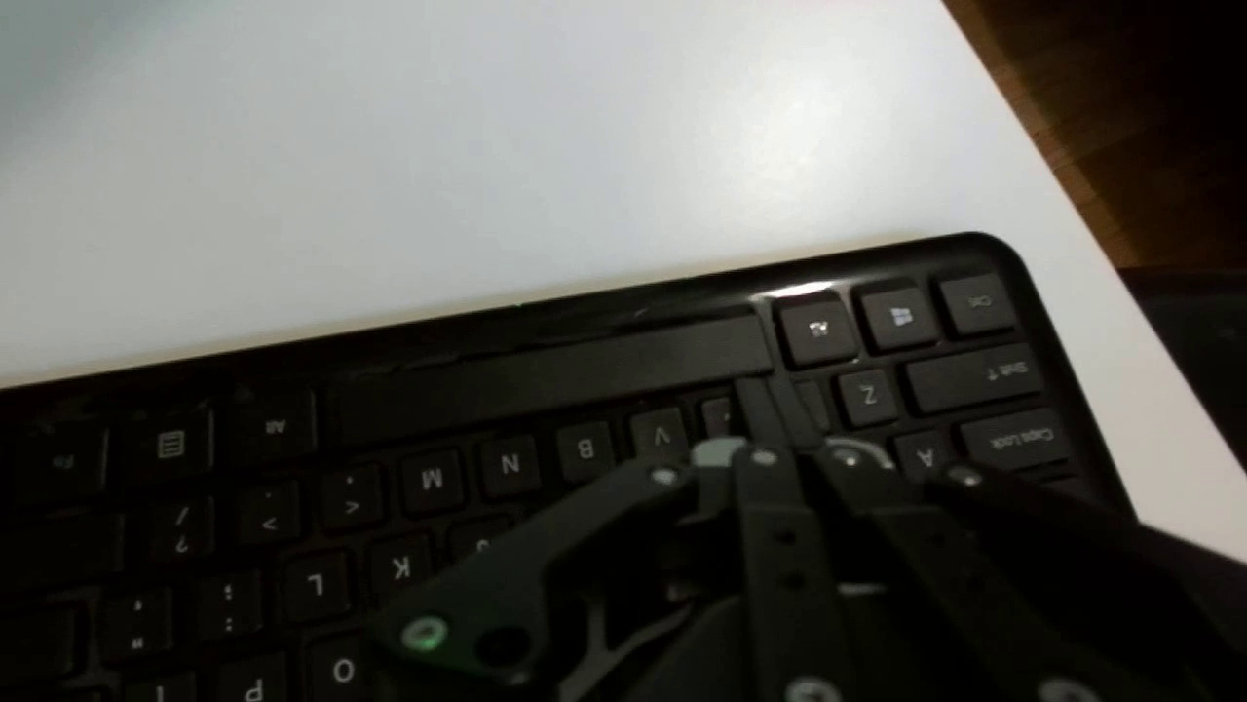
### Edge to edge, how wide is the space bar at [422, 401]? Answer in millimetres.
16 millimetres, roughly.

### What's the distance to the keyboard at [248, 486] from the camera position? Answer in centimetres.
Estimated at 16.9 centimetres.

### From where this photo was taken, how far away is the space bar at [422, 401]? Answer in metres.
It's about 0.179 metres away.

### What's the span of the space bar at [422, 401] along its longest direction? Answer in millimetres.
around 111 millimetres

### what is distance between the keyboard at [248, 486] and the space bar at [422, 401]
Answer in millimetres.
roughly 44 millimetres

